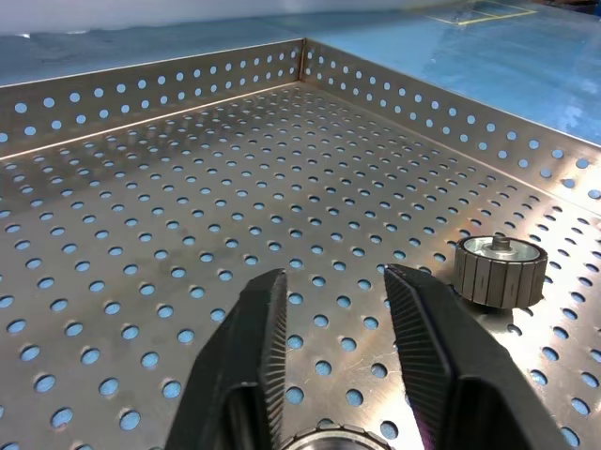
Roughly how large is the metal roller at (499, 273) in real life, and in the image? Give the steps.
True size ≈ 3.4 cm
Endpoints: (497, 308), (502, 237)
Size in the image = √((502 - 497)² + (308 - 237)²) = 71 px
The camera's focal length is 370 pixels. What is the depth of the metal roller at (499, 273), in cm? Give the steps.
Distance = focal length · true size / size in the image = 370 · 3.4 / 71 = 17.7 cm
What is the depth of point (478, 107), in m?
0.282
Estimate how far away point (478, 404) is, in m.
0.061
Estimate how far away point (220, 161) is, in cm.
26.6
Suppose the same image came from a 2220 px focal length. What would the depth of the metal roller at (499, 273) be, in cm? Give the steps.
Distance = focal length · true size / size in the image = 2220 · 3.4 / 71 = 106.3 cm
